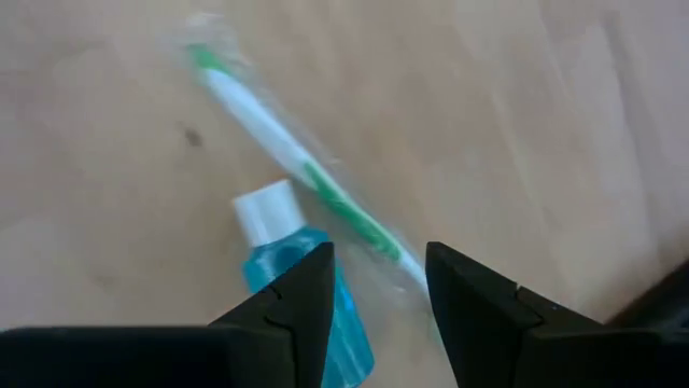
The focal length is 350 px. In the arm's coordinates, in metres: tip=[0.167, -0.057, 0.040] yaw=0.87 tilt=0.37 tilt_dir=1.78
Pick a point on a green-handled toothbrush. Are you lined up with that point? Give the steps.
Green-handled toothbrush: at (307, 177)
Where the gripper would land: (345, 232)
Offset right in the picture ≈ -0.017 m
Offset up in the picture ≈ 0.023 m
Picture right, in the arm's axes = (cos(yaw), sin(yaw)) = (cos(0.87), sin(0.87)) = (0.645, 0.764)
Picture up, in the arm's axes = (-sin(yaw), cos(yaw)) = (-0.764, 0.645)
Move = offset right · picture right + offset up · picture up = -0.017 · (0.645, 0.764) + 0.023 · (-0.764, 0.645) = (-0.029, 0.002) m
New position = tip + move = (0.167, -0.057) + (-0.029, 0.002) = (0.138, -0.055) m
Distance to move = √((-0.029)² + 0.002²) = 0.029 m
Lined up (within 0.02 m)? 0.029 ≥ 0.02, so no
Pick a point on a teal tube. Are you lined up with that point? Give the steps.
Teal tube: at (347, 337)
Where the gripper would land: (345, 232)
Offset right in the picture ≈ -0.002 m
Offset up in the picture ≈ -0.044 m
Picture right, in the arm's axes = (cos(yaw), sin(yaw)) = (cos(0.87), sin(0.87)) = (0.645, 0.764)
Picture up, in the arm's axes = (-sin(yaw), cos(yaw)) = (-0.764, 0.645)
Move = offset right · picture right + offset up · picture up = -0.002 · (0.645, 0.764) + (-0.044) · (-0.764, 0.645) = (0.032, -0.030) m
New position = tip + move = (0.167, -0.057) + (0.032, -0.030) = (0.199, -0.087) m
Distance to move = √(0.032² + (-0.030)²) = 0.044 m
Lined up (within 0.02 m)? 0.044 ≥ 0.02, so no
